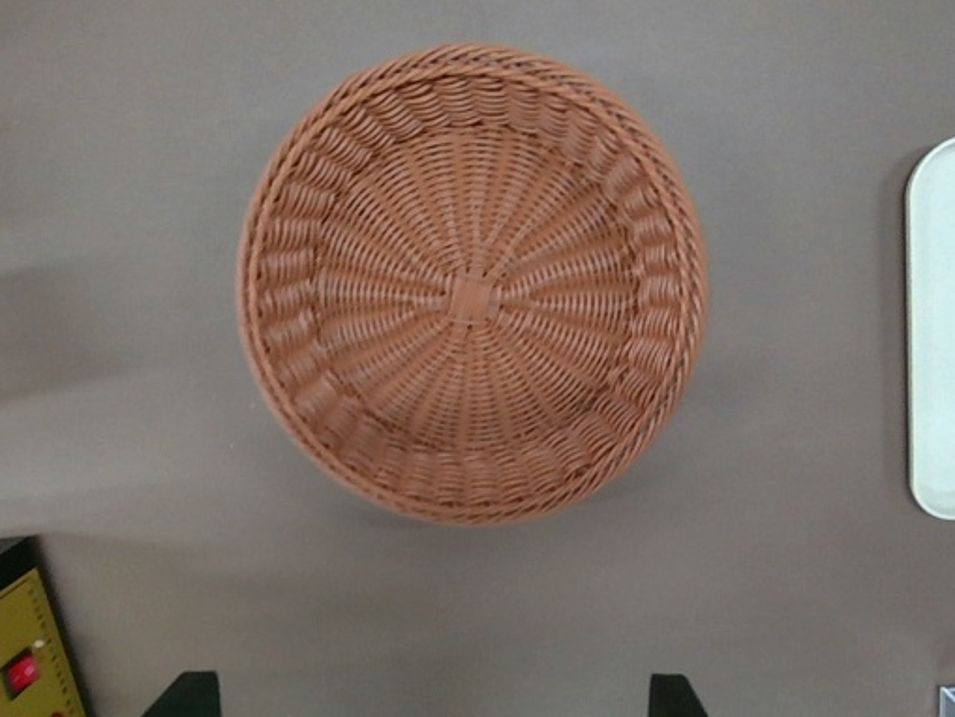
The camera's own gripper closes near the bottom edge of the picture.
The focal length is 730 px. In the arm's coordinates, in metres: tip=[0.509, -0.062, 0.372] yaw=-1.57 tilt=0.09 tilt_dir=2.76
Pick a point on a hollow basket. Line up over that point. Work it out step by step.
Hollow basket: at (477, 291)
Where the gripper would land: (492, 396)
Offset right in the image ≈ -0.010 m
Offset up in the image ≈ 0.073 m
Image right, in the arm's axes = (cos(yaw), sin(yaw)) = (cos(-1.57), sin(-1.57)) = (0.001, -1.000)
Image up, in the arm's axes = (-sin(yaw), cos(yaw)) = (1.000, 0.001)
Move = offset right × image right + offset up × image up = -0.010 × (0.001, -1.000) + 0.073 × (1.000, 0.001) = (0.073, 0.010) m
Goal = tip + move = (0.509, -0.062) + (0.073, 0.010) = (0.582, -0.052) m
Length of the move = √(0.073² + 0.010²) = 0.074 m
Lined up to begin with (within 0.02 m)? 0.074 ≥ 0.02, so no
